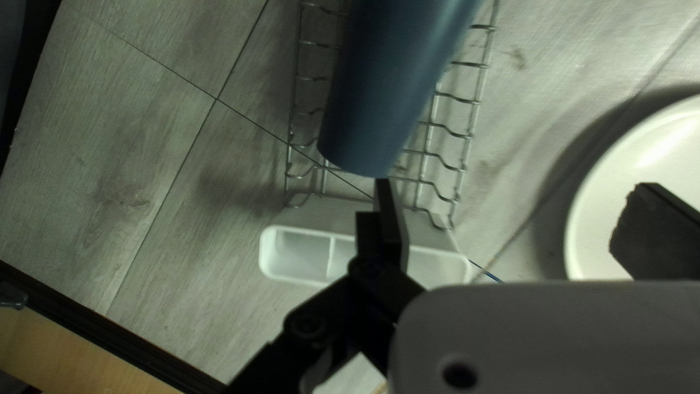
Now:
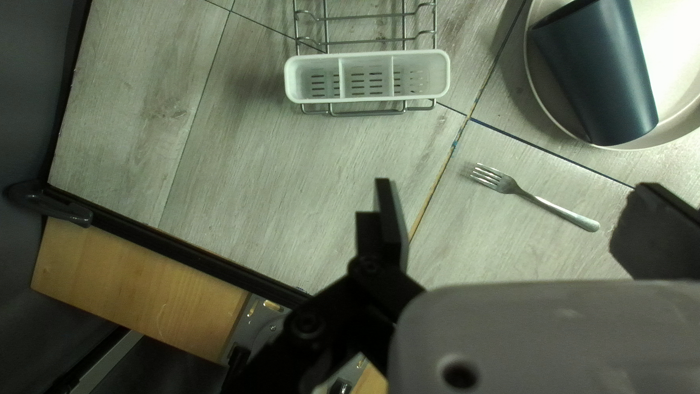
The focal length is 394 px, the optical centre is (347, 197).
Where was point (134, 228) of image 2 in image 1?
[77, 315]
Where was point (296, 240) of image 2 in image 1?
hidden
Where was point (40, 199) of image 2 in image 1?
out of view
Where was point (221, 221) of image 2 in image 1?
[179, 323]
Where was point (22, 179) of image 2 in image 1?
out of view
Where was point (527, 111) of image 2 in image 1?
[552, 277]
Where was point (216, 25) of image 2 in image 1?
[197, 112]
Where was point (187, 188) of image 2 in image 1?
[143, 283]
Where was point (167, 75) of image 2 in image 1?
[129, 159]
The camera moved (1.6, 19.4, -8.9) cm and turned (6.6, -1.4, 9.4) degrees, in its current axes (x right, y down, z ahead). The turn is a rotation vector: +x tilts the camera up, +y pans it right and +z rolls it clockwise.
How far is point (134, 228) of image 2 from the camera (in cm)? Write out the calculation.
In image 1: (77, 315)
Lens distortion: small
Without the rotation = (77, 315) rotated by (-6.6, 1.4, -9.4) degrees = (105, 408)
Disparity in y = 408 − 228 = 180 px
Pixels from centre = 408 − 197 = 211 px
Depth = (focal length × move down − pixels from centre × move ahead) ÷ disparity = (394 × 19.4 − 211 × (-8.9)) ÷ 180 = (7643.6 − (-1877.9)) ÷ 180 = 9521.5 ÷ 180 = 52.9 cm
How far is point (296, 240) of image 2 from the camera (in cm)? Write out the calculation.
In image 1: hidden, so can't triangulate
Depth ≈ 52.5 cm
